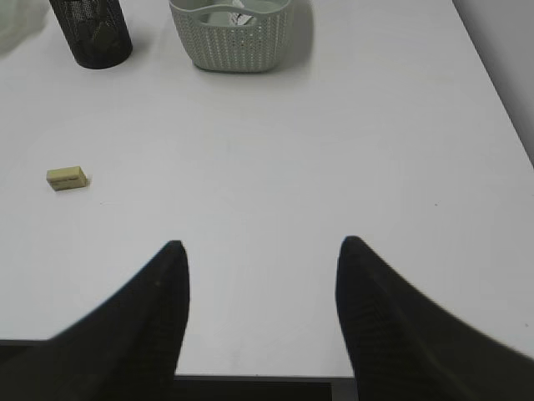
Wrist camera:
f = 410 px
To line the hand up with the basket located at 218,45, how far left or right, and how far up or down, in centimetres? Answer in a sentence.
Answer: Lining up the fingers on the basket located at 218,45 means moving them 4.8 cm left and 2.2 cm up.
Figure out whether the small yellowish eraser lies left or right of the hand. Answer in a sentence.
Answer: The small yellowish eraser is positioned to the gripper's left.
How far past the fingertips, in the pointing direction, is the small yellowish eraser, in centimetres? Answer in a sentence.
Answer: The approach depth from the fingertips to the small yellowish eraser is about 27.9 cm.
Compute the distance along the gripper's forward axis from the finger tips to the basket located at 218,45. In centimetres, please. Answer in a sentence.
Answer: The approach-axis offset between the TCP and the basket located at 218,45 is 41.4 cm.
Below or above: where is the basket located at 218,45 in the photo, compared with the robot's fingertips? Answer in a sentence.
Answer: The basket located at 218,45 appears above the robot's fingertips in the photo.
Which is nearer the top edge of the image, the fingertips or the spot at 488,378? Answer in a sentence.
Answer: The fingertips are closer to the top edge than the spot at 488,378.
